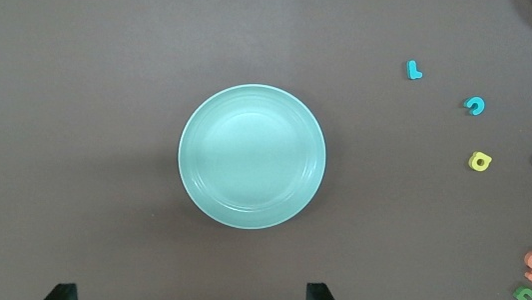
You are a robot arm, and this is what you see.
Would you mind estimating how wide the green plate at <251, 145> is? Measured across, the green plate at <251, 145> comes to 19.8 cm.
Depth of the green plate at <251, 145> from the viewer? From the lens, the green plate at <251, 145> is about 53.9 cm away.
